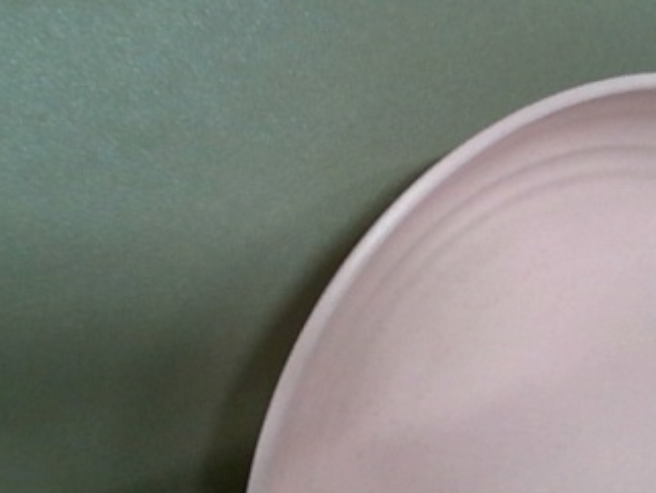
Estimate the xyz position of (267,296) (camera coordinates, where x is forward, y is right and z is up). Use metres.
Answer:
(0.163, -0.012, -0.010)

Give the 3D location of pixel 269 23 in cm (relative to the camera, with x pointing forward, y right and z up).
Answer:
(16.2, -1.1, 4.5)

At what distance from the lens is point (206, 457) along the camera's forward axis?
161 millimetres

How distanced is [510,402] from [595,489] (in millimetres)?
34

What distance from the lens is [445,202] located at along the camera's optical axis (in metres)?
0.161

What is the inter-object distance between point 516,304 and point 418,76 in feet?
0.182

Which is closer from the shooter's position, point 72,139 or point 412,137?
point 72,139

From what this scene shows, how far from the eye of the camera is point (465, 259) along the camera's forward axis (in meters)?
0.172

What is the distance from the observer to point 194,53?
0.518ft

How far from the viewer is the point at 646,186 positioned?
18.4 cm

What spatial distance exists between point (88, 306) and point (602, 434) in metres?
0.121

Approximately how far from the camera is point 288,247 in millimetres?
164

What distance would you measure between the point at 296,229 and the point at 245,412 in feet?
0.129

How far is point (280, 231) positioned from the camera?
16.4cm

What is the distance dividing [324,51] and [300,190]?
0.029 m

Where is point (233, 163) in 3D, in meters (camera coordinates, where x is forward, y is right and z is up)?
(0.161, -0.019, 0.016)

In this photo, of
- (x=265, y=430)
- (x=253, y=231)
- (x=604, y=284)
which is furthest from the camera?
(x=604, y=284)

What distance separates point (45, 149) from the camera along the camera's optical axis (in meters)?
0.151

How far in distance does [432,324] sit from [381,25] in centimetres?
6.5

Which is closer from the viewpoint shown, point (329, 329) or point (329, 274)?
point (329, 329)

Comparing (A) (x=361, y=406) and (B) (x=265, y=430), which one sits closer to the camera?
(B) (x=265, y=430)

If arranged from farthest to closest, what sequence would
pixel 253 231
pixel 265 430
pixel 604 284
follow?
pixel 604 284 → pixel 253 231 → pixel 265 430

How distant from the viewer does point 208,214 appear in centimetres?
15.9
